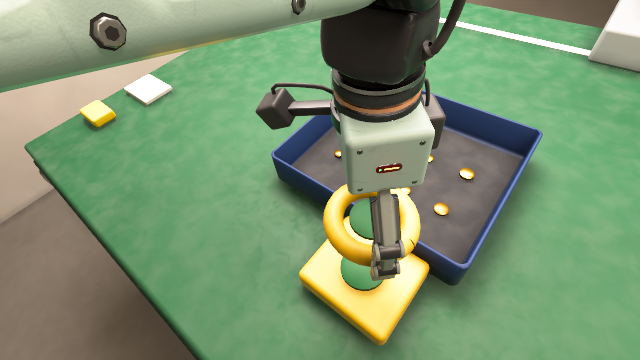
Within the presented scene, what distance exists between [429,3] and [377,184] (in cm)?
12.3

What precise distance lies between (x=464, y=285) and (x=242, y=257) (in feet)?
1.24

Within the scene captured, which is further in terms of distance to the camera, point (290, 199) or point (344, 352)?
point (290, 199)

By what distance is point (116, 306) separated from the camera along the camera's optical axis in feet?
4.21

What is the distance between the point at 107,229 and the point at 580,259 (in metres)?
0.86

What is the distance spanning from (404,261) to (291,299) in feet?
0.63

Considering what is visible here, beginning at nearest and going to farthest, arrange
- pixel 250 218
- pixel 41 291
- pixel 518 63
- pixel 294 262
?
pixel 294 262, pixel 250 218, pixel 518 63, pixel 41 291

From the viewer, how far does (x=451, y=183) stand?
608mm

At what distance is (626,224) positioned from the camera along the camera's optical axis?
53.0cm

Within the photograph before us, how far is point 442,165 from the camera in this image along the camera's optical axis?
63.8cm

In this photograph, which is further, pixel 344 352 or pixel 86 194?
pixel 86 194

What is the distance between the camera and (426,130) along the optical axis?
0.664 ft

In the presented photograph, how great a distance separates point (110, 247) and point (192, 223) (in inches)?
6.38

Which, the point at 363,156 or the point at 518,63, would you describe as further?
the point at 518,63

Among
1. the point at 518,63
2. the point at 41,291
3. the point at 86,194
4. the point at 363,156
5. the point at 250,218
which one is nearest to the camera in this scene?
the point at 363,156

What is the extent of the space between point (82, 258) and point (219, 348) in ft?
4.45

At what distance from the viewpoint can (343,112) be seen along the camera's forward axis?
219mm

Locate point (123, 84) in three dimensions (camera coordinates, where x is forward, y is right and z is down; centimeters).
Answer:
(178.4, -112.3, -54.6)

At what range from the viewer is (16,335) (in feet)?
4.10

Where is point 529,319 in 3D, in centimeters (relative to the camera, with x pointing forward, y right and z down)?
(45.6, 30.6, 20.4)

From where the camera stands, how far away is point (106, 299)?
1.31 meters

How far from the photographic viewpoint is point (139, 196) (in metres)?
0.68

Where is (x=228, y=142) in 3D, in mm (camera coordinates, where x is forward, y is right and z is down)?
(763, -223, -92)
